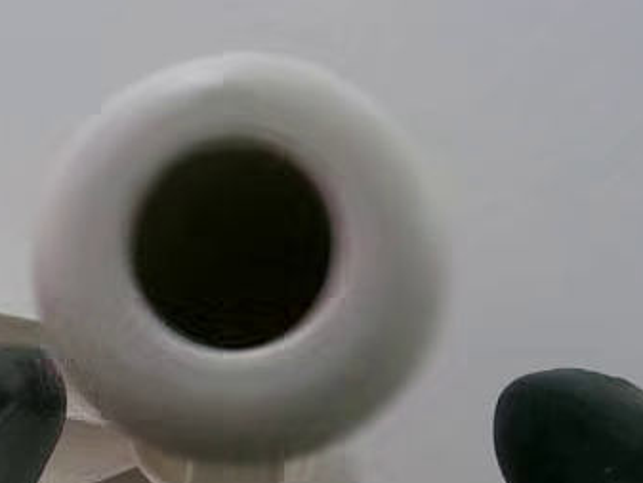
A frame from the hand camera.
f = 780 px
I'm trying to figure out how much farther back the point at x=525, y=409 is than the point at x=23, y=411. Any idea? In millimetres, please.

21 millimetres.

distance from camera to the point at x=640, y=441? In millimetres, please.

80 millimetres.

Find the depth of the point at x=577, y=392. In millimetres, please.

93 millimetres.

